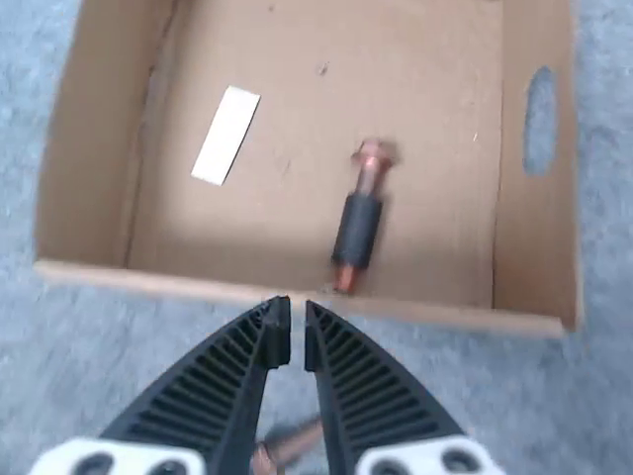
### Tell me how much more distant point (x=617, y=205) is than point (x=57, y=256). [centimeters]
6 cm

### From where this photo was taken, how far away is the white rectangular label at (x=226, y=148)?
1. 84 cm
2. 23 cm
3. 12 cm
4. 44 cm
2

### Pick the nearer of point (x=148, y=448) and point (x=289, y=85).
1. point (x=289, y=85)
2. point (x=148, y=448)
2

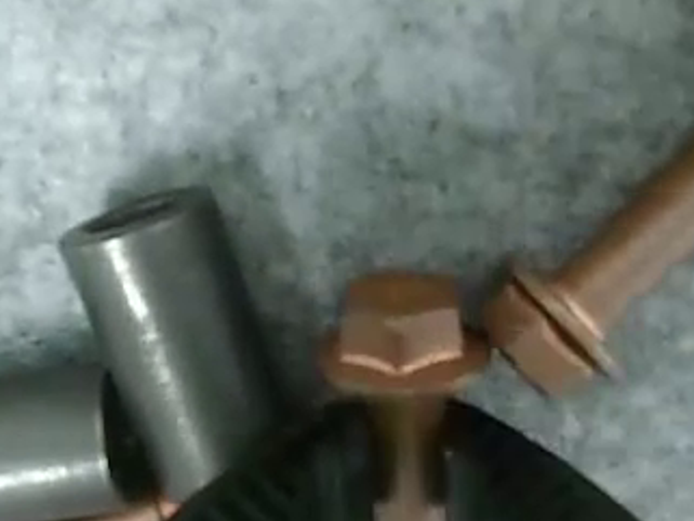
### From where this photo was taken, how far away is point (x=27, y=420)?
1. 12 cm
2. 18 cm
1

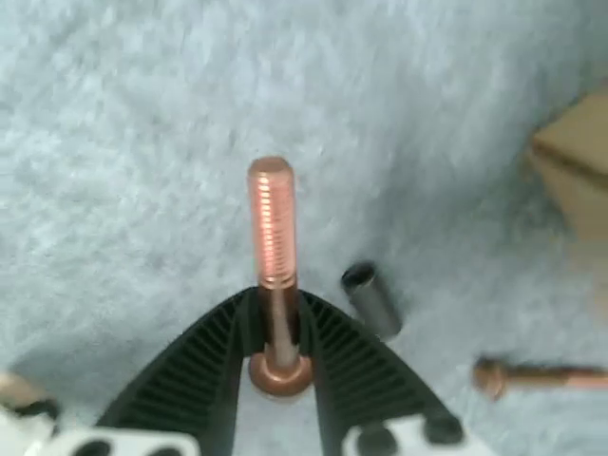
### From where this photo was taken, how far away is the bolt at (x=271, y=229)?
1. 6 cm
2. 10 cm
2

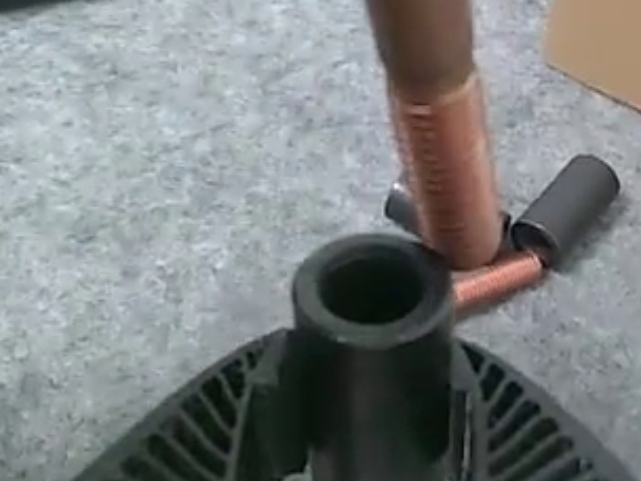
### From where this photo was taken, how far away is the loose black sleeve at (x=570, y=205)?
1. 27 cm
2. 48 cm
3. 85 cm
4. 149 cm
1

